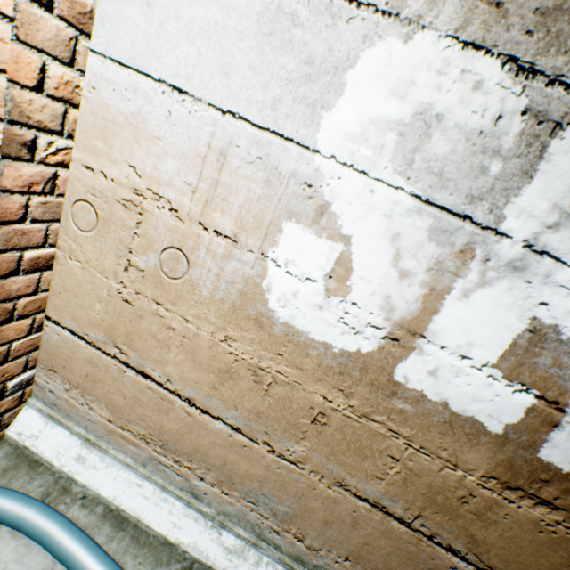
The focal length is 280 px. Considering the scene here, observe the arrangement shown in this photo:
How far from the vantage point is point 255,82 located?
0.78 meters

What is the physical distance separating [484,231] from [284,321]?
61cm

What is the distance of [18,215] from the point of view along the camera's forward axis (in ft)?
2.94

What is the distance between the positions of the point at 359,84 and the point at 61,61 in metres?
0.84

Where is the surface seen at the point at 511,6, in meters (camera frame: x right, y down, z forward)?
(0.49, -0.61, 0.62)

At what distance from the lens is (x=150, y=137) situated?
89cm

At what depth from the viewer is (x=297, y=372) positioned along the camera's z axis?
96 centimetres

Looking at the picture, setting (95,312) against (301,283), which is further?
(95,312)

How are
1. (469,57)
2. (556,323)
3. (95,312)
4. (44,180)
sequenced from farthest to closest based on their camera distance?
(95,312), (44,180), (556,323), (469,57)

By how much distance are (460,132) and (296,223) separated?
465 mm

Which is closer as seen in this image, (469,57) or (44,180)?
(469,57)

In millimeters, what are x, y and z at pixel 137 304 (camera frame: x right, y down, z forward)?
(-542, 70, 1048)

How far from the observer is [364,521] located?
3.41ft

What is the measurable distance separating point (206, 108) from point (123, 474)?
1.48 m

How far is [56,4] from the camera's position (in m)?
0.74

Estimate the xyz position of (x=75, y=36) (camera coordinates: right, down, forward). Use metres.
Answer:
(-0.60, -0.71, 0.81)

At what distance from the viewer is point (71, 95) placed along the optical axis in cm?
88

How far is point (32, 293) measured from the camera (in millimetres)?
1070

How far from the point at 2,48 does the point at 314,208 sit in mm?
833

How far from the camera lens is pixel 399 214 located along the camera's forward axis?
2.53 feet

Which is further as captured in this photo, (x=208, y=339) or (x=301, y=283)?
(x=208, y=339)

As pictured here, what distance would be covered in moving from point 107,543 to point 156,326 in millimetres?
886

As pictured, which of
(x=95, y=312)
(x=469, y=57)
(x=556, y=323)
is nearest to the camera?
(x=469, y=57)
